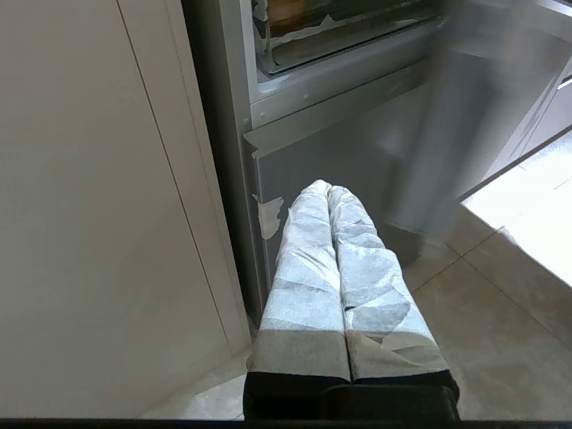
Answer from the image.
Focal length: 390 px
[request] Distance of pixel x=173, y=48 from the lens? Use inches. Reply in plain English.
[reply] The camera sees pixel x=173, y=48 at a depth of 18.7 in.
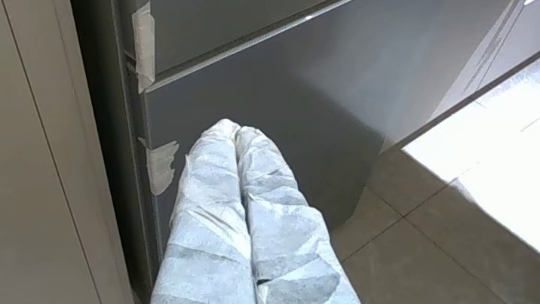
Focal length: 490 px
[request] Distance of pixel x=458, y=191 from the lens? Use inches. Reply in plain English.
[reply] The camera sees pixel x=458, y=191 at a depth of 61.8 in.
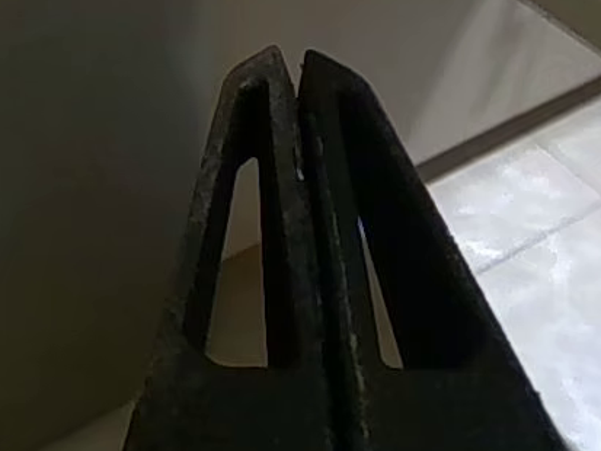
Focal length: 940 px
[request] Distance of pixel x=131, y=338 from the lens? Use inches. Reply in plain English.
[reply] The camera sees pixel x=131, y=338 at a depth of 46.4 in.
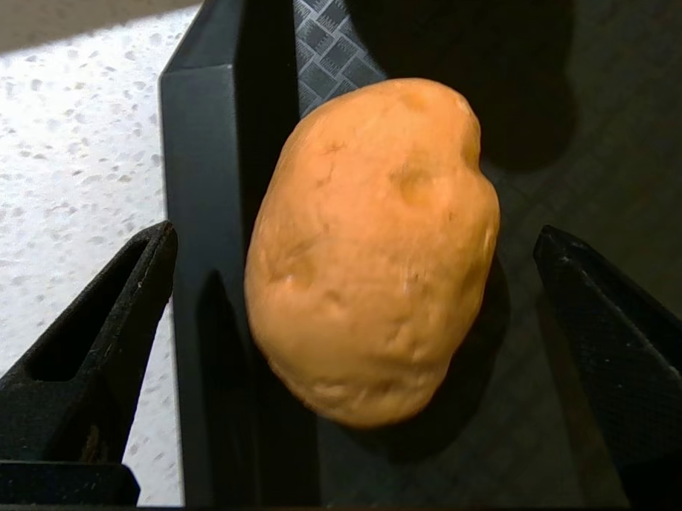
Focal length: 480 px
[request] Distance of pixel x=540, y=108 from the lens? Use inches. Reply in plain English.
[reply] The camera sees pixel x=540, y=108 at a depth of 6.3 in.
